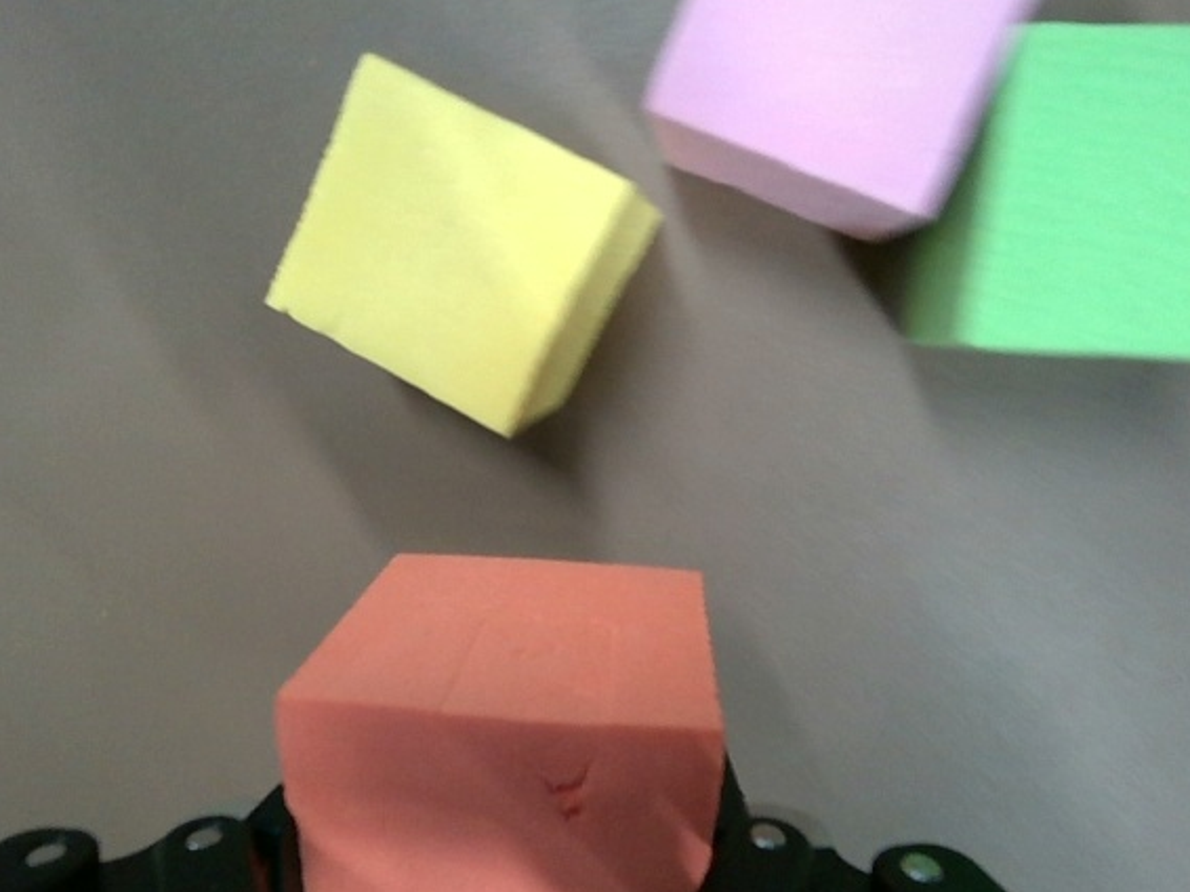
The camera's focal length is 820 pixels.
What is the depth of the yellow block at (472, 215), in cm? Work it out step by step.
Real span ≈ 5.8 cm
Edges: (394, 372), (517, 126)
Span in the image = sqrt((517 - 394)^2 + (372 - 126)^2) = 275 px
Distance from the camera = focal length * real span / span in the image = 820 * 5.8 / 275 = 17.3 cm
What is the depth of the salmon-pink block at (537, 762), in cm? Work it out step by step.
Real span ≈ 6.2 cm
Edges: (282, 762), (722, 762)
Span in the image = 722 - 282 = 440 px
Distance from the camera = focal length * real span / span in the image = 820 * 6.2 / 440 = 11.6 cm
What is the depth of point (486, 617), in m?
0.142
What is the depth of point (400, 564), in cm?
16.3
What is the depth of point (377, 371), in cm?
24.6
